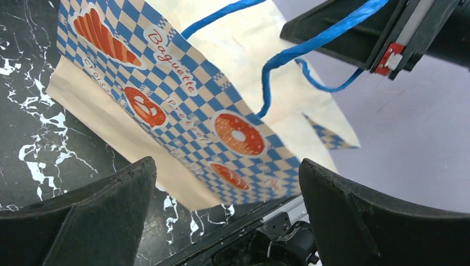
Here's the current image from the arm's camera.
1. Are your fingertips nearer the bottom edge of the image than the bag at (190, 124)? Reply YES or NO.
YES.
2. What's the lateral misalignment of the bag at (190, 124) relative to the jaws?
Left: 34 mm.
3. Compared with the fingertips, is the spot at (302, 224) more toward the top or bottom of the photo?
Bottom.
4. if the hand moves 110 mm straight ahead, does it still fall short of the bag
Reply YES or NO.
NO.
